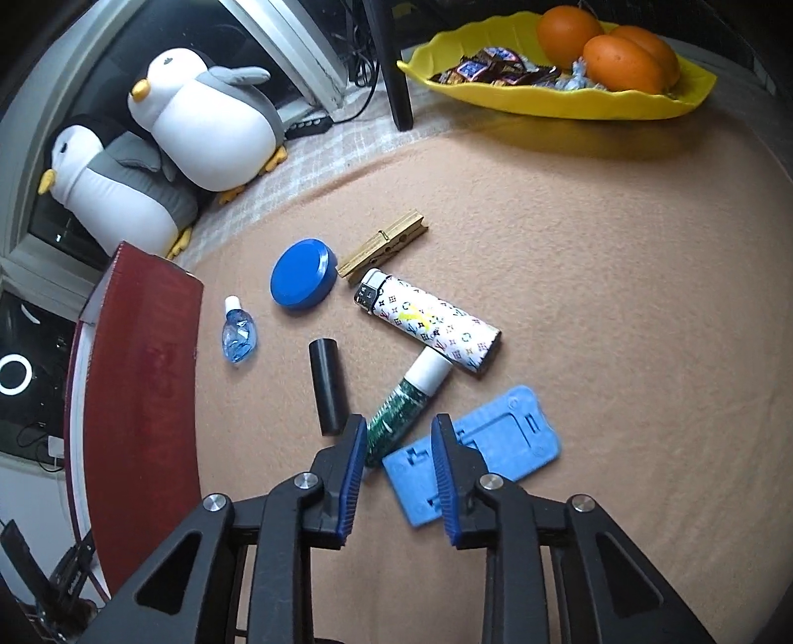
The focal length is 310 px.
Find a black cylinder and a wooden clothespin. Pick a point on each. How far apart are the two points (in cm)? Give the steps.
Black cylinder: at (326, 386), depth ≈ 15.6 cm
Wooden clothespin: at (384, 242), depth ≈ 17.1 cm
Gap in the image plane ≈ 8.6 cm
Depth gap = 17.1 - 15.6 = 1.5 cm
Distance = √(gap in the image plane² + depth gap²) = √(8.6² + 1.5²) = 8.7 cm
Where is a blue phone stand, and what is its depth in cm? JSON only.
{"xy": [496, 446], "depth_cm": 12.5}
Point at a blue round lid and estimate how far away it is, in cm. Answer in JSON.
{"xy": [299, 279], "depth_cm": 18.8}
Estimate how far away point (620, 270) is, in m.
0.13
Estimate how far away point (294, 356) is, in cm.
18.8
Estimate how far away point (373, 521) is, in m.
0.14
